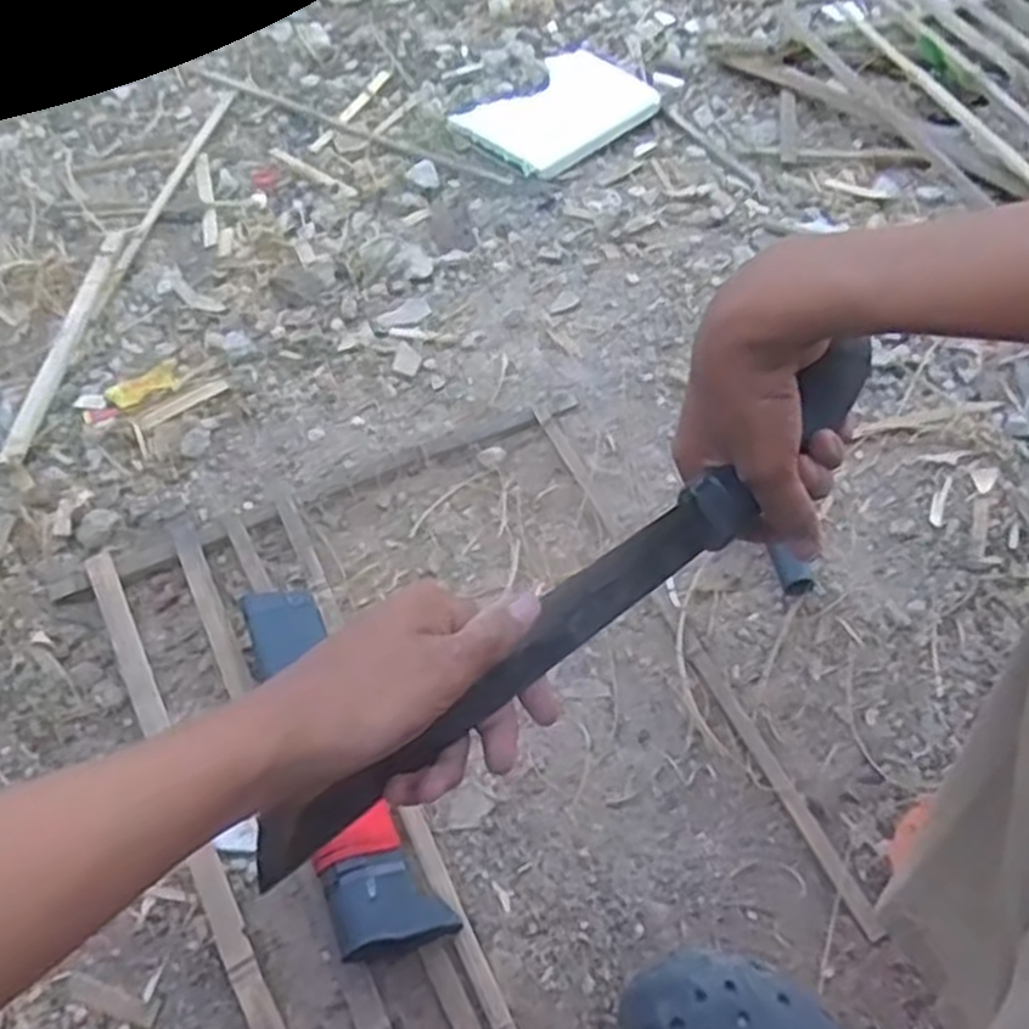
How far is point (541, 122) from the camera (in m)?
1.155
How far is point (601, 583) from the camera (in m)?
0.429
